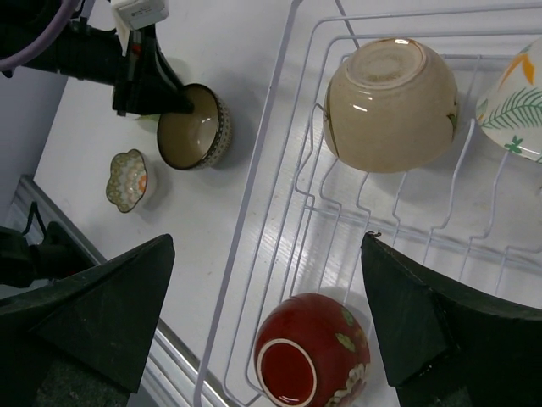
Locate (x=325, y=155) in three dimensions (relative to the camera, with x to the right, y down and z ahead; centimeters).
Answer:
(5.6, -5.4, 38.8)

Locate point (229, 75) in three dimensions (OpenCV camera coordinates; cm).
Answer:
(-6.9, -18.2, 47.8)

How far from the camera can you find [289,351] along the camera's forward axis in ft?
0.96

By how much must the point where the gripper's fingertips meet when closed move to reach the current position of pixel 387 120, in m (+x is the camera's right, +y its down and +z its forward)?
(0.086, -0.078, 0.095)

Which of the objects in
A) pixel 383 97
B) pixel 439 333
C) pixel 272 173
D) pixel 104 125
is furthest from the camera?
pixel 104 125

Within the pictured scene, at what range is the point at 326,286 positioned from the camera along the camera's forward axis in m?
0.37

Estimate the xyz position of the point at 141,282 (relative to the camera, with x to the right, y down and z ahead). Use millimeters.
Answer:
(-48, 28, 116)

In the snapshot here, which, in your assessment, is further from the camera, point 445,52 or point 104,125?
point 104,125

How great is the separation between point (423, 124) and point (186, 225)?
35.9 centimetres

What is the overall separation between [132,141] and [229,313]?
347mm

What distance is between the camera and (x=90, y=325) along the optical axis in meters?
0.09

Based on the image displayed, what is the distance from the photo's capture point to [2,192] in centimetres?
76.1

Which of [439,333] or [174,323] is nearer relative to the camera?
[439,333]

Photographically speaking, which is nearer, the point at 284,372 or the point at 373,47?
the point at 373,47

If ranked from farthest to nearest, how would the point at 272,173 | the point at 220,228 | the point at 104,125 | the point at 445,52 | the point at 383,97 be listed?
1. the point at 104,125
2. the point at 220,228
3. the point at 272,173
4. the point at 445,52
5. the point at 383,97

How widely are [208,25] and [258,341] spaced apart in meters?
0.46

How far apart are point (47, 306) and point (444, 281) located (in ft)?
0.33

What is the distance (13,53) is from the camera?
322mm

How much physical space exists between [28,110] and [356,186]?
74.9 centimetres

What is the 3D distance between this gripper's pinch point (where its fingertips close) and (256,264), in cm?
28.2

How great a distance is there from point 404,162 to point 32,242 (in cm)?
79.3

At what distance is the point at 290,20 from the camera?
0.30 metres

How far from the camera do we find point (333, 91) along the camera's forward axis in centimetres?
27.0

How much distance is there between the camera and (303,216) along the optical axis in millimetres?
395

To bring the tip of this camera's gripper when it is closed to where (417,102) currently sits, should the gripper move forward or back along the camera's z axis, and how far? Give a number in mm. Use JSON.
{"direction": "forward", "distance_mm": 90}

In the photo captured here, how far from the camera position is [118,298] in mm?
100

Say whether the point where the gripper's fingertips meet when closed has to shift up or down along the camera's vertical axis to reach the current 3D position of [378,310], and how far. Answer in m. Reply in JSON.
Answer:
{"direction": "down", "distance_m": 0.021}
